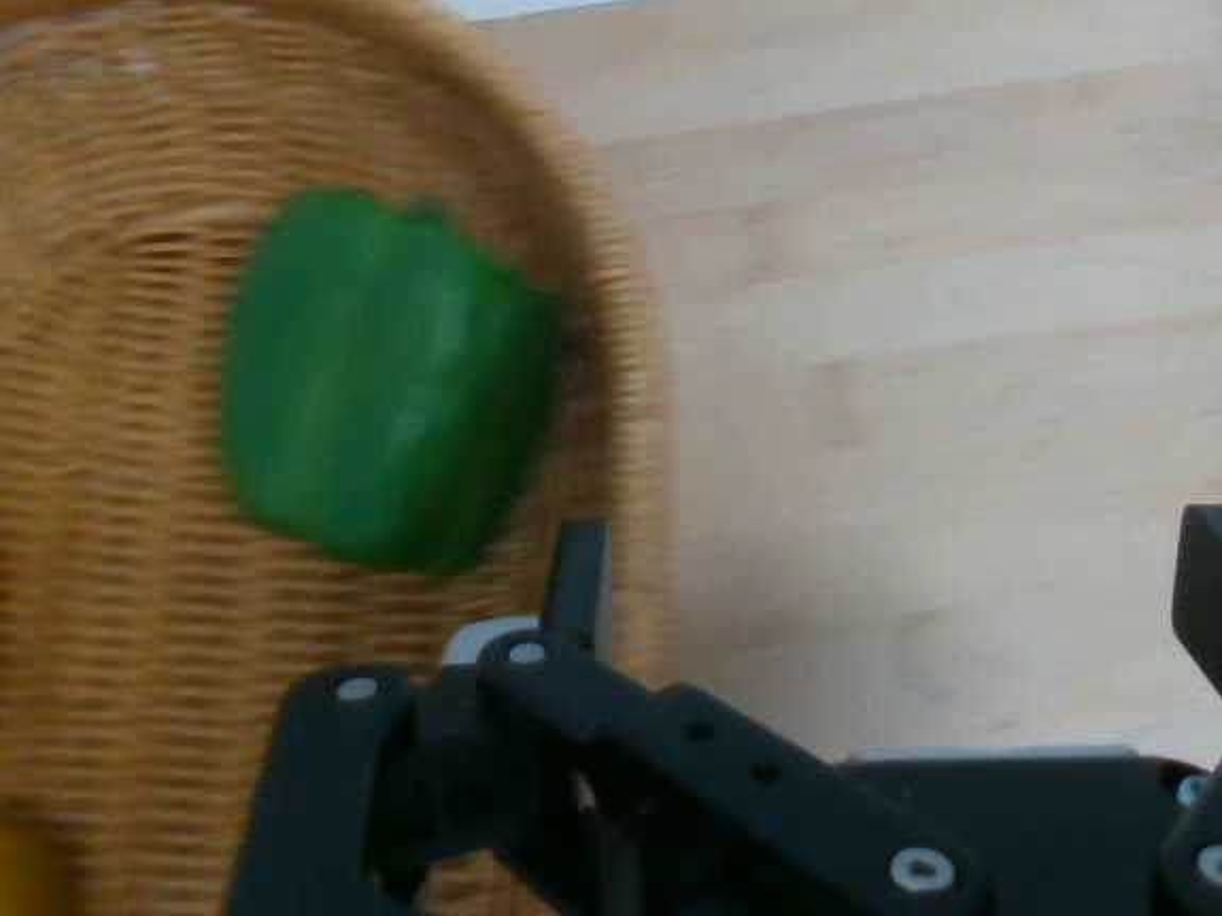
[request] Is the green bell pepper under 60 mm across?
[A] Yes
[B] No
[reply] B
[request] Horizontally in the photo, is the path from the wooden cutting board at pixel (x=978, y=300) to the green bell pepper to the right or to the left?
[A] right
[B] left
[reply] B
